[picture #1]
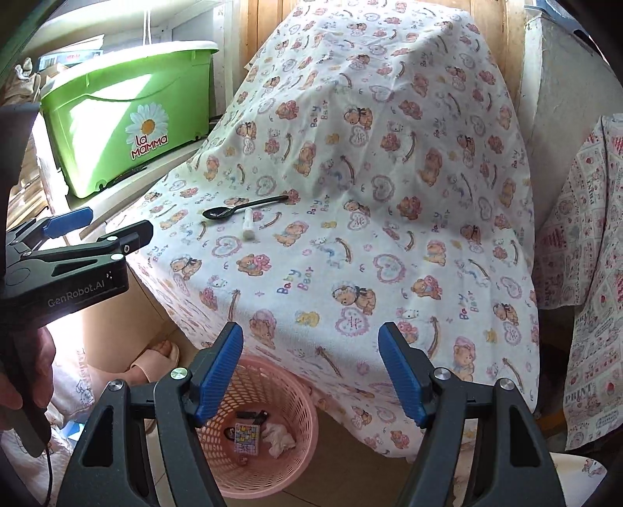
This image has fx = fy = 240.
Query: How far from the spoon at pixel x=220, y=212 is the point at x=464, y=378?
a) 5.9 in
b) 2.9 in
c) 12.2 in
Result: c
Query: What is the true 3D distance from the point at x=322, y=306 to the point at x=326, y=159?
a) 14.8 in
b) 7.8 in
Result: b
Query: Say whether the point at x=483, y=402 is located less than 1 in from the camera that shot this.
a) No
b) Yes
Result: a
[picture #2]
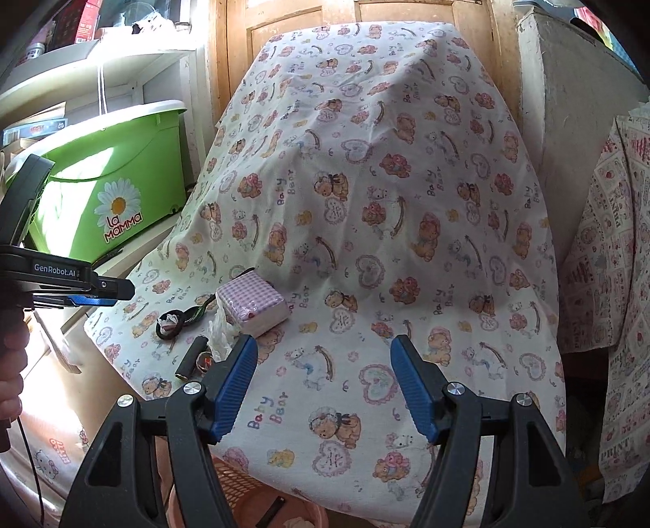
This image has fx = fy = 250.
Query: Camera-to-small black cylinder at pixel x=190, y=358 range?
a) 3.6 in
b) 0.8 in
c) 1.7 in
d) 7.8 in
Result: d
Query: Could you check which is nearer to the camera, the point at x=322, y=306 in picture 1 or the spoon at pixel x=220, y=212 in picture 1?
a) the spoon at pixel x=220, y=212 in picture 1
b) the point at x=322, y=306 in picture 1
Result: b
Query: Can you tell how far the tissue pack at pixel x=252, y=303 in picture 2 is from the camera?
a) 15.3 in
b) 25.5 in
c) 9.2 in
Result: c
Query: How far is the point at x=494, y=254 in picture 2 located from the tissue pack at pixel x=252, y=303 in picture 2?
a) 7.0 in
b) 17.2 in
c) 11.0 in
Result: c
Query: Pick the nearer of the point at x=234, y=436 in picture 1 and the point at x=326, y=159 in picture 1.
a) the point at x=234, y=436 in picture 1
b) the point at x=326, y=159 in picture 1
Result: b
